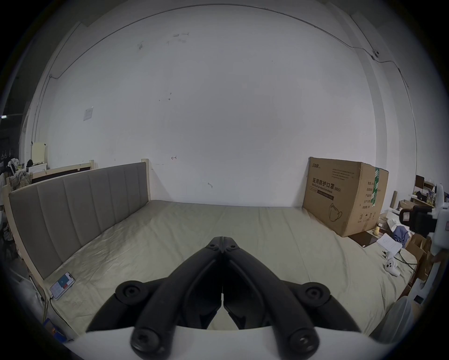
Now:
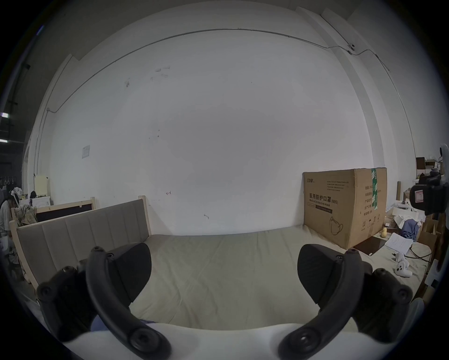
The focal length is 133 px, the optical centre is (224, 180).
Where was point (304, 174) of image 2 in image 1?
[310, 158]
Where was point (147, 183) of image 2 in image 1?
[152, 146]
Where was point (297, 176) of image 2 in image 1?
[303, 159]
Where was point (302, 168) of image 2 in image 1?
[309, 152]
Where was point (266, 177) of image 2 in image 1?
[274, 154]
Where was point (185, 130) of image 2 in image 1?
[199, 96]
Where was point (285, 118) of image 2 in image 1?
[301, 101]
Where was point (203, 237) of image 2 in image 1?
[205, 205]
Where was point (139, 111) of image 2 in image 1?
[150, 73]
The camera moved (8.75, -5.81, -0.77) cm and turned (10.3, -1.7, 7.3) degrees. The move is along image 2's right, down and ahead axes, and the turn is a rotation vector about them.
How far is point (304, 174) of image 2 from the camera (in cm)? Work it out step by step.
Same point in image 1: (310, 158)
Lens distortion: too large to triangulate
Depth by eye ≈ 111.6 cm
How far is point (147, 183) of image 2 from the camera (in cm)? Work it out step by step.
Same point in image 1: (152, 146)
Lens distortion: too large to triangulate
Depth by eye ≈ 114.4 cm
